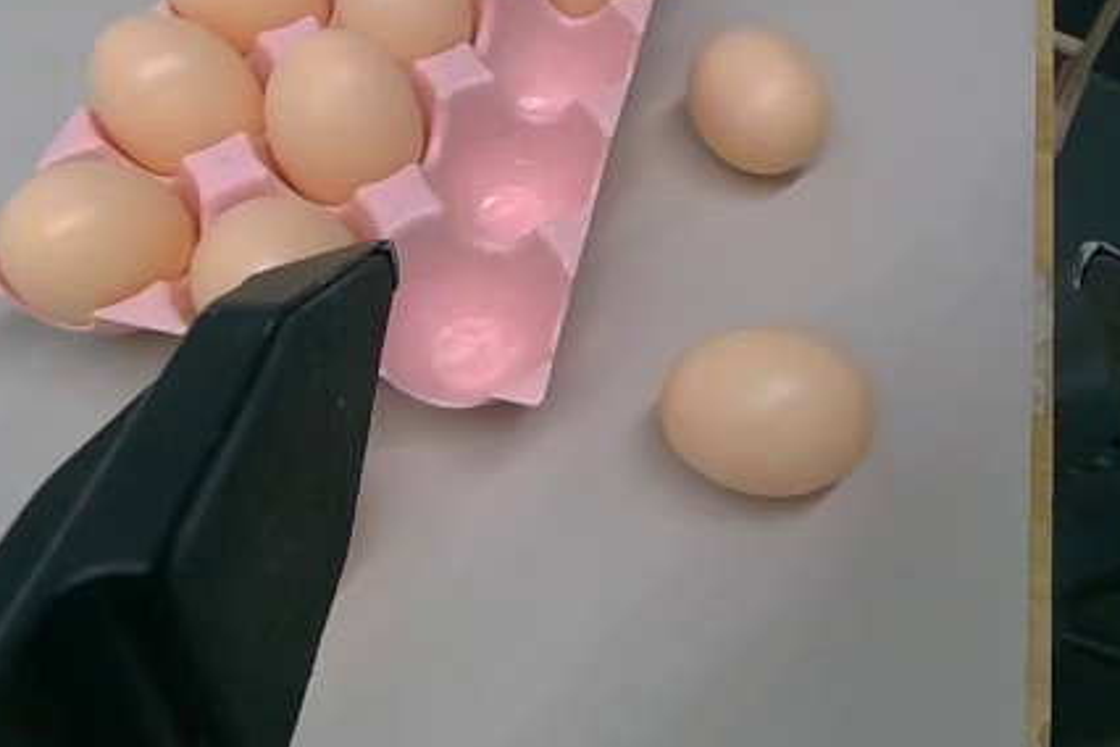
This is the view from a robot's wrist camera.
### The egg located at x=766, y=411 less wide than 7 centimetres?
yes

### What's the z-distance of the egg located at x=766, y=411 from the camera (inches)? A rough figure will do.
Roughly 9 inches.

